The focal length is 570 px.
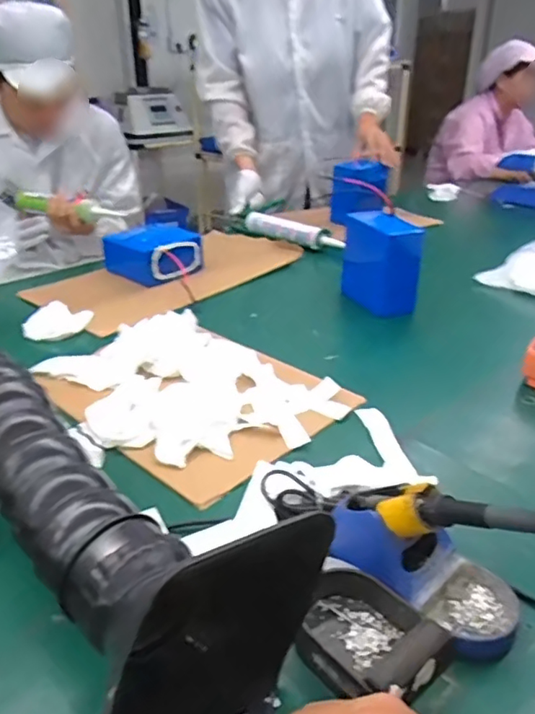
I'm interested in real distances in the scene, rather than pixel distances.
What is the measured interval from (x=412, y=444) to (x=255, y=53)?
41.98 inches

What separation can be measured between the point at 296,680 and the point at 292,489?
17.2cm

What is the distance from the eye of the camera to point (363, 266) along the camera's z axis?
93.2 centimetres

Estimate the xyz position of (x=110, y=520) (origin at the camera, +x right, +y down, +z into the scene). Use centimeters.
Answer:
(-10.7, 11.1, 38.5)

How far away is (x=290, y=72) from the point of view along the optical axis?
4.325 ft

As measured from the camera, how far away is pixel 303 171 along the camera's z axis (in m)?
1.427

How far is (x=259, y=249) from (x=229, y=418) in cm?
59.8

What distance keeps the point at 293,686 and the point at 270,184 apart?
1.243 meters

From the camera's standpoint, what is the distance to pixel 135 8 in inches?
98.41

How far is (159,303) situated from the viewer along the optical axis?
3.085ft

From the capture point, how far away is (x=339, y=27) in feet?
4.277

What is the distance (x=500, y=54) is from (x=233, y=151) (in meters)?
0.982

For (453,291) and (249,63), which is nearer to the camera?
(453,291)

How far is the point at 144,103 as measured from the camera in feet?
8.557

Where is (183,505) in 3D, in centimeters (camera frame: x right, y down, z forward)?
(-7.9, 14.1, 53.5)

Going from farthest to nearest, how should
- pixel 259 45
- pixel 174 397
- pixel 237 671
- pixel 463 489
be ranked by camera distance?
pixel 259 45
pixel 174 397
pixel 463 489
pixel 237 671

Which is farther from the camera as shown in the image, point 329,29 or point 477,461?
point 329,29

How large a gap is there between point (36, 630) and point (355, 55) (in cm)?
135.2

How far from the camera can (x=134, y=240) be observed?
1.000 meters

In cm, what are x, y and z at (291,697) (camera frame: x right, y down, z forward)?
(1.7, 23.3, 38.7)

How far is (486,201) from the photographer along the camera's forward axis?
151.8 centimetres

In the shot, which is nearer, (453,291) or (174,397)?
(174,397)

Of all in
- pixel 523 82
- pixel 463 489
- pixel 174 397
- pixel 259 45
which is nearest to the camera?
pixel 463 489
